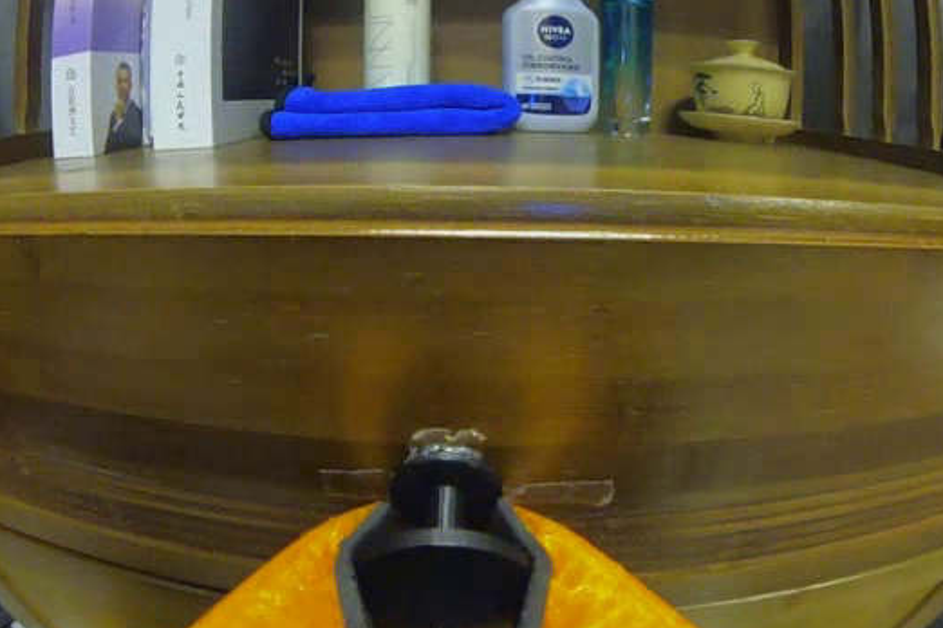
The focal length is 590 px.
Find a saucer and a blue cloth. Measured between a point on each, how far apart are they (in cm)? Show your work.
Saucer: pixel (728, 125), depth ≈ 38.9 cm
Blue cloth: pixel (439, 107), depth ≈ 34.4 cm
Difference across the image ≈ 21.0 cm
Depth difference = 38.9 - 34.4 = 4.5 cm
Total distance = √(difference across the image² + depth difference²) = √(21.0² + 4.5²) = 21.5 cm
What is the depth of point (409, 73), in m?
0.401
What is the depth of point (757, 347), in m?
0.120
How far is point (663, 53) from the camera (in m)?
0.472
